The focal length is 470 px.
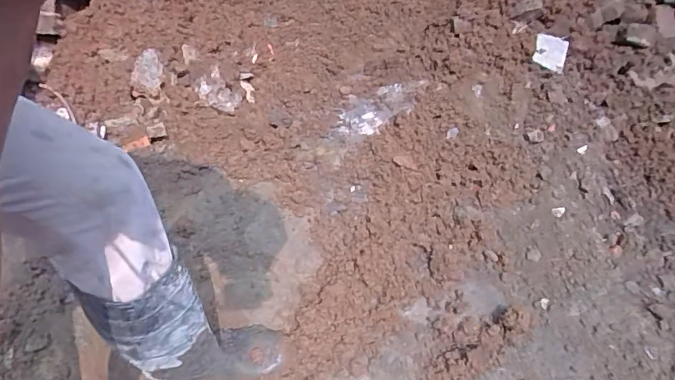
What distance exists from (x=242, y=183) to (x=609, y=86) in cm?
110.4

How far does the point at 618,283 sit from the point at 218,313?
3.103ft

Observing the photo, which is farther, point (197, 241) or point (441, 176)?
point (441, 176)

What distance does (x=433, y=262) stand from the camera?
3.741ft

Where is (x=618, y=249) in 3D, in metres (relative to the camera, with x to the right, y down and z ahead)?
(0.715, 0.151, 1.190)

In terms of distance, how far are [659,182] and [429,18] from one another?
895 millimetres

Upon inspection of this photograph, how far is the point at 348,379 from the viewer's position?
94.1cm

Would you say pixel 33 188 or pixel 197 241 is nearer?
pixel 33 188

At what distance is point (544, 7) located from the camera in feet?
4.918

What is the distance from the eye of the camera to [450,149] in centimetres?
136.4

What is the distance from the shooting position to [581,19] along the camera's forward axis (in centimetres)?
150.1

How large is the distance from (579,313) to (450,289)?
0.983 ft

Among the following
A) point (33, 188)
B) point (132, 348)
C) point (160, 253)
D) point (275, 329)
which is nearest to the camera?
point (33, 188)

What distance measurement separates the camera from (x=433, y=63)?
1.453 meters

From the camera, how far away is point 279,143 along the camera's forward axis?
50.30 inches

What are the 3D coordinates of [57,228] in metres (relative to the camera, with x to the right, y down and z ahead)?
(-0.292, 0.040, 0.488)

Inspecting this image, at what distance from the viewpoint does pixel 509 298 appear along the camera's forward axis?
3.636 feet

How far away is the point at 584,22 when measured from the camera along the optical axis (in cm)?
153.0

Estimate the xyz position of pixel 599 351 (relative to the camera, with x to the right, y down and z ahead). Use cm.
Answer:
(57.1, 35.3, 101.9)

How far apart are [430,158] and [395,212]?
0.226m

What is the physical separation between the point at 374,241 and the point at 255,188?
1.073 feet

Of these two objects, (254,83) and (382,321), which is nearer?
(382,321)

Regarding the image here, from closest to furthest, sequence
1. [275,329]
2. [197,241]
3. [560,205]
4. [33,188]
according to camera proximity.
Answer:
[33,188] → [275,329] → [197,241] → [560,205]
